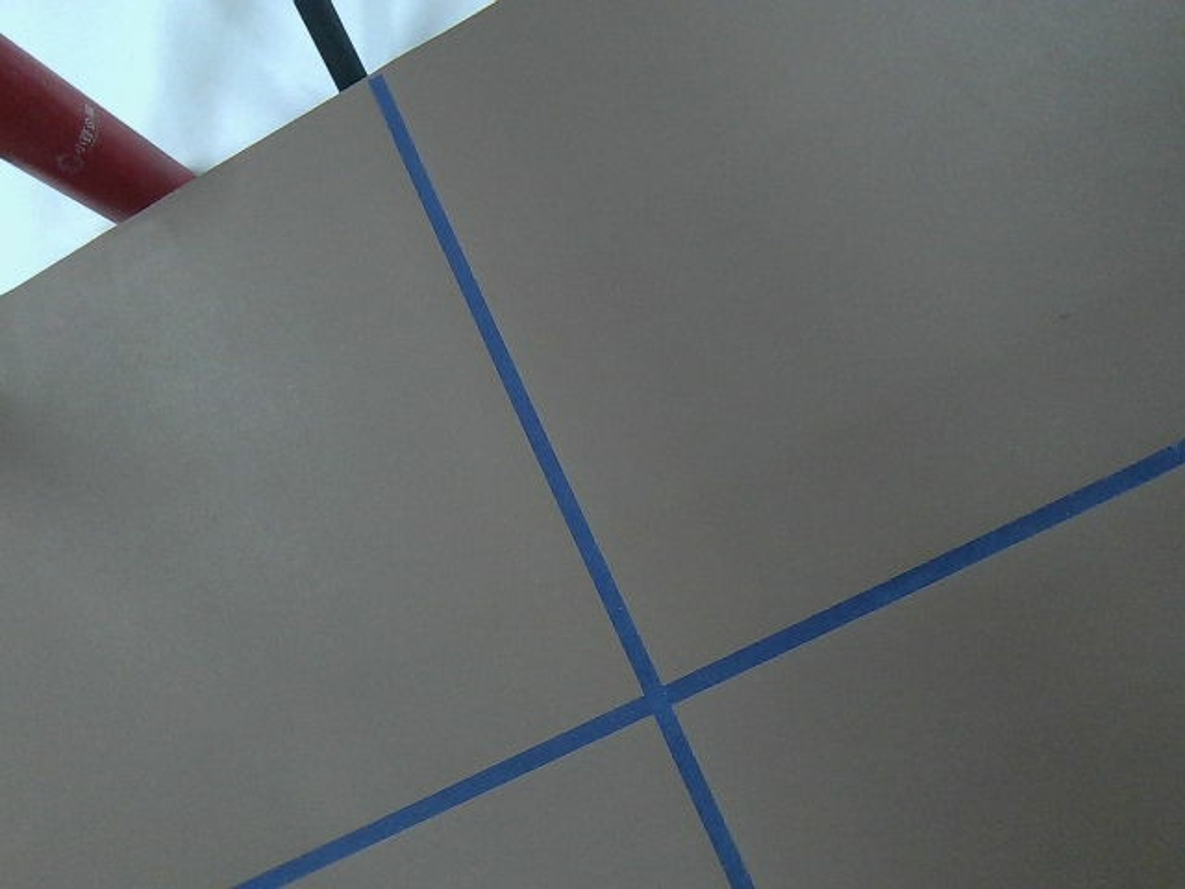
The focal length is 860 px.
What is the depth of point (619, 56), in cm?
48.5
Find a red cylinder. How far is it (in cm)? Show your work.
Location: (60, 137)
Endpoints: (43, 180), (97, 105)
Size in the image = sqrt((97 - 43)**2 + (180 - 105)**2) = 92 px
True size ~ 6.1 cm
Distance = focal length * true size / size in the image = 860 * 6.1 / 92 = 57.0 cm
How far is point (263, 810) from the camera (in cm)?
45.7
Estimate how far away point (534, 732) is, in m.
0.434
